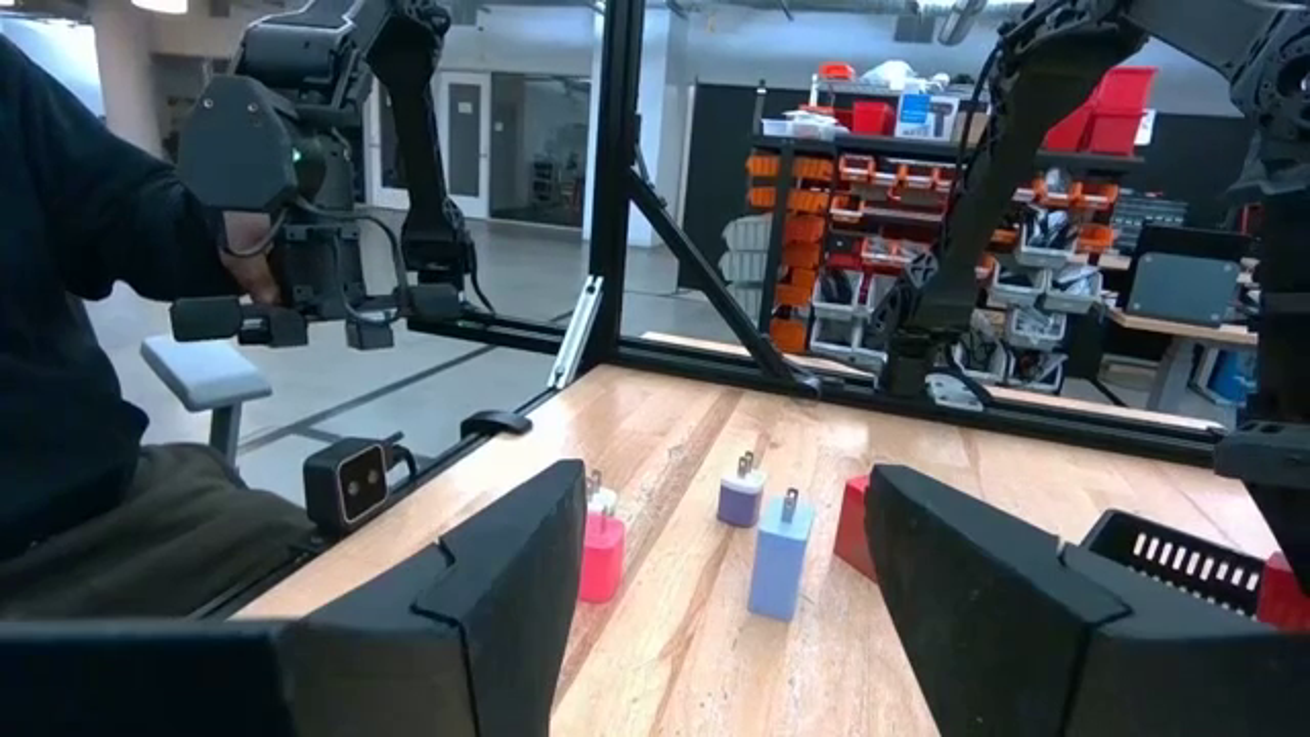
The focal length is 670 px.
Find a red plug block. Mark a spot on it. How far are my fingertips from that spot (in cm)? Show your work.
Where the fingertips would meet: at (721, 484), depth ≈ 10.9 cm
Red plug block: at (848, 553), depth ≈ 44.7 cm
Forward = object depth - fingertip depth = 44.7 - 10.9 = 33.8 cm
Right of the fingertips ≈ 11.9 cm
Down from the fingertips ≈ 10.5 cm
Straight-line distance = √(forward² + right² + down²) = √(33.8² + 11.9² + 10.5²) = 37.3 cm
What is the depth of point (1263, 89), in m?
0.33
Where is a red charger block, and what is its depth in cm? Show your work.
Position in the image: (606, 533)
Edge pixels: (598, 603), (607, 516)
Size in the image = √((607 - 598)² + (603 - 516)²) = 87 px
Actual size ≈ 5.0 cm
Depth = focal length × actual size / size in the image = 670 × 5.0 / 87 = 38.5 cm
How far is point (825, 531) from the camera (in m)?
0.49
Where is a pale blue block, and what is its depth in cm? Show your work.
Position in the image: (784, 535)
Edge pixels: (755, 553), (803, 563)
Size in the image = √((803 - 755)² + (563 - 553)²) = 49 px
Actual size ≈ 2.7 cm
Depth = focal length × actual size / size in the image = 670 × 2.7 / 49 = 36.9 cm
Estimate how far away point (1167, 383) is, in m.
2.10
